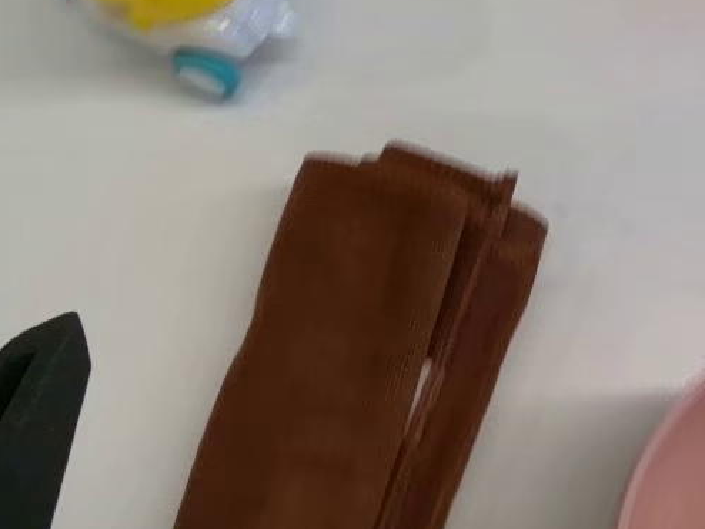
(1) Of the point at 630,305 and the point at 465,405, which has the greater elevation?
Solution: The point at 465,405
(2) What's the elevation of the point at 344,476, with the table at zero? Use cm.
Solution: 4 centimetres
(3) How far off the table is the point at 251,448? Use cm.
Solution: 3 centimetres
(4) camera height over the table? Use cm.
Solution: 33 centimetres
